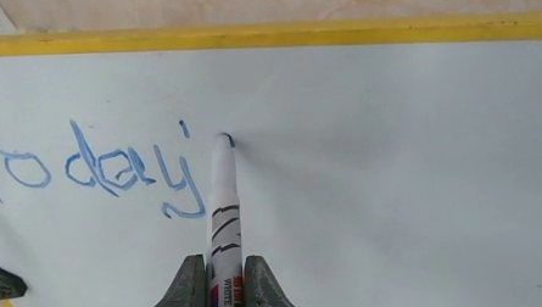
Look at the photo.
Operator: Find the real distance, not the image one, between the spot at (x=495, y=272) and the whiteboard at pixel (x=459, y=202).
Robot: 39 mm
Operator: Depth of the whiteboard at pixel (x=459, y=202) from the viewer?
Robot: 184 mm
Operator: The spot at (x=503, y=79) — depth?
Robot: 154 mm
